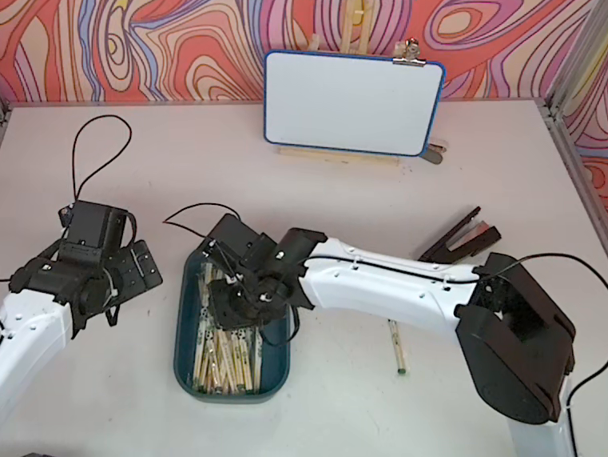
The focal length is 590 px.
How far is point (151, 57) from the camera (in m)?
1.18
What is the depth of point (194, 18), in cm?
111.5
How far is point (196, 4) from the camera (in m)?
1.10
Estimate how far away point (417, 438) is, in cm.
81.8
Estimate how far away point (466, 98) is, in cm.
126.7
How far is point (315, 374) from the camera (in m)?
0.88
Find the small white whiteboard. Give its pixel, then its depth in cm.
(363, 102), 99.9 cm
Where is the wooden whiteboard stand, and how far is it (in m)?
(355, 26), 0.936 m
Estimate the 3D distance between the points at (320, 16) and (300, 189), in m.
0.33
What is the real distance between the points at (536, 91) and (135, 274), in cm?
95.5
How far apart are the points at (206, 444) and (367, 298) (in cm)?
41.4
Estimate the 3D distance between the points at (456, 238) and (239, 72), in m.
0.54
